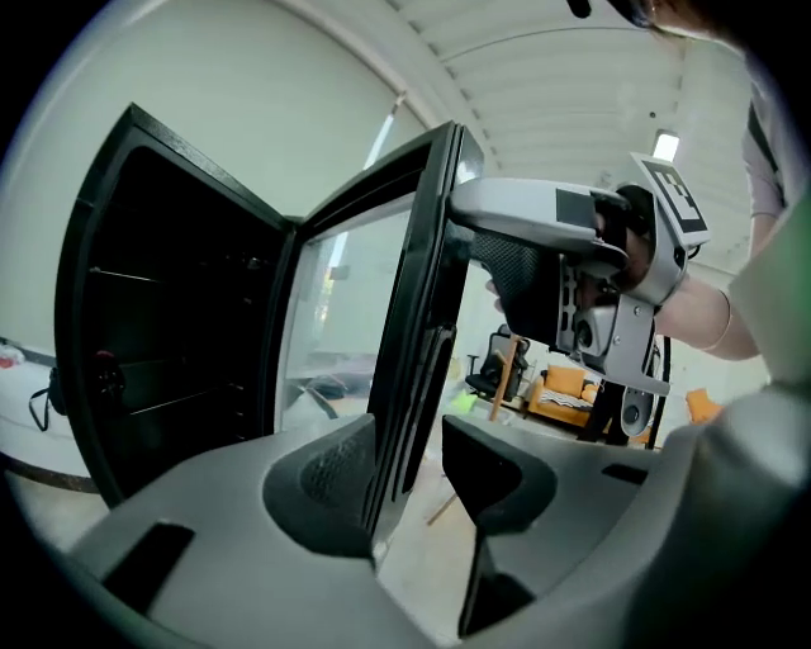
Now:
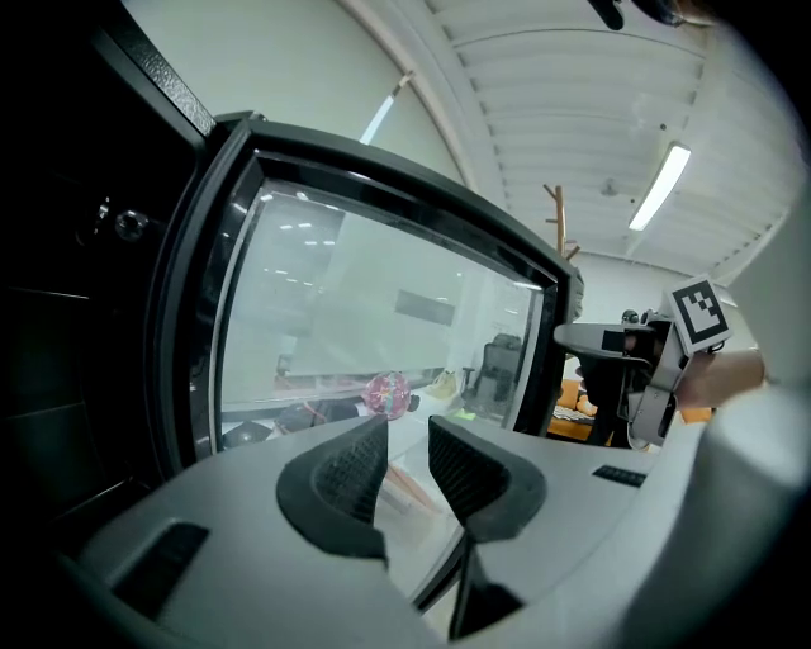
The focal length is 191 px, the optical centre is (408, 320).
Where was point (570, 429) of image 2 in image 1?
[571, 415]
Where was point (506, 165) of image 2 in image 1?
[504, 164]
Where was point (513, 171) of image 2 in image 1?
[512, 169]
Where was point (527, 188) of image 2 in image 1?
hidden
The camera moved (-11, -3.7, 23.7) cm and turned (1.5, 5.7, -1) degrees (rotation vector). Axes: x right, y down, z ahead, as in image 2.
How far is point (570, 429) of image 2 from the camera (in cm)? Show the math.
Same point in image 1: (571, 415)
Lens distortion: too large to triangulate
Depth ≈ 163.8 cm
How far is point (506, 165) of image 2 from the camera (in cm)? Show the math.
Same point in image 1: (504, 164)
Lens distortion: too large to triangulate
Depth ≈ 164.0 cm
